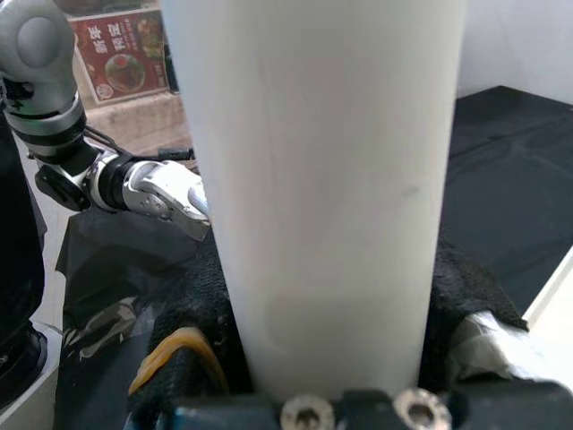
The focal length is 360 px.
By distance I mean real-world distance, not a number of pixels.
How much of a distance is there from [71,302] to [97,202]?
9.9cm

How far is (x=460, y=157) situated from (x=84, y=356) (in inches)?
21.65

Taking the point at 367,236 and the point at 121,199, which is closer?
the point at 367,236

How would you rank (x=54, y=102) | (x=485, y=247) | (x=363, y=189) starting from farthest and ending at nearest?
(x=485, y=247), (x=54, y=102), (x=363, y=189)

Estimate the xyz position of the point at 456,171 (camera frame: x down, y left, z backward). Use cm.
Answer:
(-5.8, -24.5, -52.7)

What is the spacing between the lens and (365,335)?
0.187 feet

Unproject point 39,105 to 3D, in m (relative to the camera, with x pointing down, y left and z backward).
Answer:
(-0.089, 0.209, -0.303)

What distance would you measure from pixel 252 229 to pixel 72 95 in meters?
0.34

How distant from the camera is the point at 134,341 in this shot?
1.025ft

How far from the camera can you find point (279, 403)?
54 mm

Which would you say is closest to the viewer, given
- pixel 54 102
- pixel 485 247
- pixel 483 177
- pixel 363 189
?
pixel 363 189

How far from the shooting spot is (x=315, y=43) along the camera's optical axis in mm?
43

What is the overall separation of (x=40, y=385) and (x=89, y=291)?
3.52 inches

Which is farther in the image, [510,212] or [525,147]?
[525,147]

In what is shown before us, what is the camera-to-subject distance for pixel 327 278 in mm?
57

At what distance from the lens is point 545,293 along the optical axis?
328mm

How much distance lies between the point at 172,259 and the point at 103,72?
418 millimetres

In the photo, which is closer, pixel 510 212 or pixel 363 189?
pixel 363 189

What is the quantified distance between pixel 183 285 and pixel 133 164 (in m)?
0.32

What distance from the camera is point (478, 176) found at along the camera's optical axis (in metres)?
0.52

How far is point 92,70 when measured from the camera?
0.61m

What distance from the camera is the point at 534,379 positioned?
6.1cm

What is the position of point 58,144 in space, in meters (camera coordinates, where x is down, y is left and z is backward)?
(-0.062, 0.212, -0.333)
